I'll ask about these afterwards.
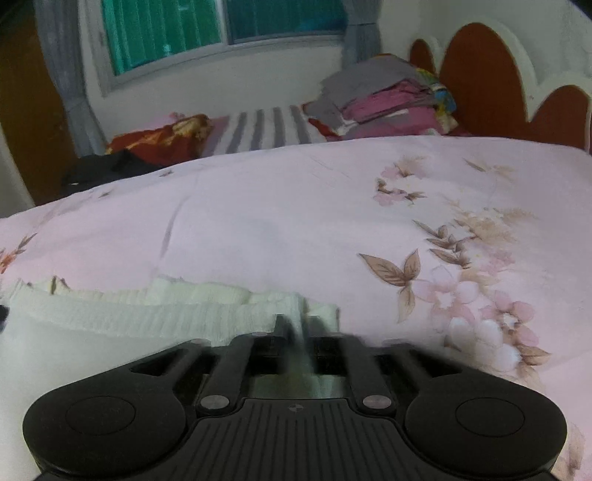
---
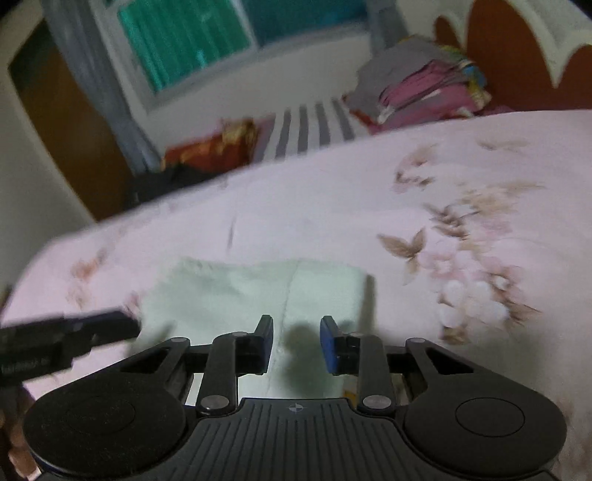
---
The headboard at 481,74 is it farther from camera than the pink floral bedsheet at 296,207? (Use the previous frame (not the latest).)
Yes
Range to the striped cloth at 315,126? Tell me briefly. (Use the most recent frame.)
Looks like 123 cm.
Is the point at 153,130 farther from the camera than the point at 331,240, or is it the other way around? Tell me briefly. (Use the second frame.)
My answer is the point at 153,130.
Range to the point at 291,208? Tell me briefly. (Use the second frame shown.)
Approximately 33 cm.
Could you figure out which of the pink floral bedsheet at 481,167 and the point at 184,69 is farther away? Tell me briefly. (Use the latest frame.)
The point at 184,69 is more distant.
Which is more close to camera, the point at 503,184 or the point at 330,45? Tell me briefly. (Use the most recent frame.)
Should be the point at 503,184.
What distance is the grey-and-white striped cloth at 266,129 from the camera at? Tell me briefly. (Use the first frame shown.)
120 cm or so.
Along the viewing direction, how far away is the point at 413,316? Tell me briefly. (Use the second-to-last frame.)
Its depth is about 17 cm.
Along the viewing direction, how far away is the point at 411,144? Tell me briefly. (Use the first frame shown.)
33 cm or so.
